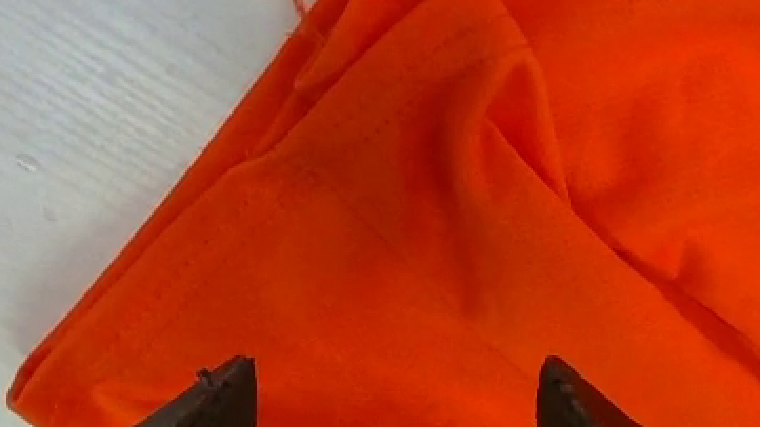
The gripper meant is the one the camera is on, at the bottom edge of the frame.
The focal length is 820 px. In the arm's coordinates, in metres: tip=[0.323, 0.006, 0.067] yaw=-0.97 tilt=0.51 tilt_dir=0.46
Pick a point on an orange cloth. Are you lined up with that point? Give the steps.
Orange cloth: pixel (693, 190)
Spot straight below the gripper: (378, 312)
Gap right in the picture ≈ 0.072 m
Gap up in the picture ≈ 0.031 m
Picture right, in the arm's axes = (cos(yaw), sin(yaw)) = (cos(-0.97), sin(-0.97)) = (0.565, -0.825)
Picture up, in the arm's axes = (-sin(yaw), cos(yaw)) = (0.825, 0.565)
Move = gap right · picture right + gap up · picture up = 0.072 · (0.565, -0.825) + 0.031 · (0.825, 0.565) = (0.066, -0.042) m
Goal = tip + move = (0.323, 0.006) + (0.066, -0.042) = (0.389, -0.036) m
Distance to move = √(0.066² + (-0.042)²) = 0.078 m
Lined up (within 0.02 m)? 0.078 ≥ 0.02, so no
